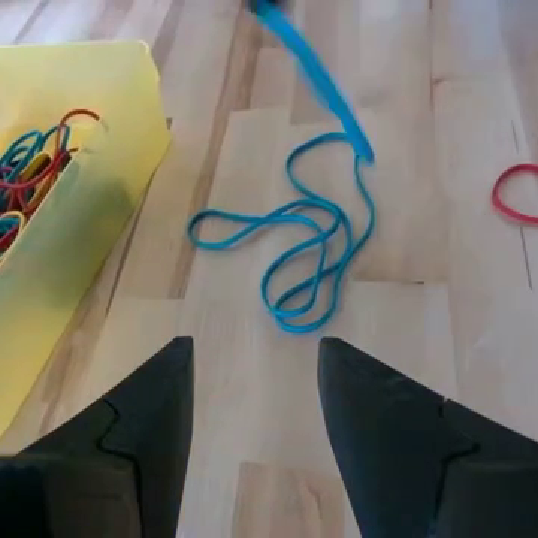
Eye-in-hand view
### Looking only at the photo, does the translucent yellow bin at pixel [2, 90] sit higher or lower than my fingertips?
Higher.

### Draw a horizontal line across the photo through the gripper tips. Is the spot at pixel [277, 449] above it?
Nope.

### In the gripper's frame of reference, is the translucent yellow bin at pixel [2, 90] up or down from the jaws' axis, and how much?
Up: 6.2 centimeters.

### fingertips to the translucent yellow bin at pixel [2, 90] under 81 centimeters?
Yep.

